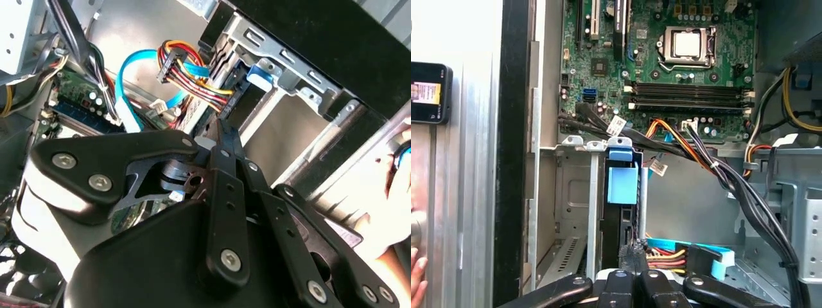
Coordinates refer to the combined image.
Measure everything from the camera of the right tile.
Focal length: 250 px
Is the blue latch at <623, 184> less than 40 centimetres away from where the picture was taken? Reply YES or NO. YES.
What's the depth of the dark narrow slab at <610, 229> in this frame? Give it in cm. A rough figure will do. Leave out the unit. 19
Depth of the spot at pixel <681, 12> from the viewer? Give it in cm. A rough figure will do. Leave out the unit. 32
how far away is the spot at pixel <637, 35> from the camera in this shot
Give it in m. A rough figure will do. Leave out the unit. 0.32
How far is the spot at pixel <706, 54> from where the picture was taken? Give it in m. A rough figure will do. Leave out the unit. 0.32
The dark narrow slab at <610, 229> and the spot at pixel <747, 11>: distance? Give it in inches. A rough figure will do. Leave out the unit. 13
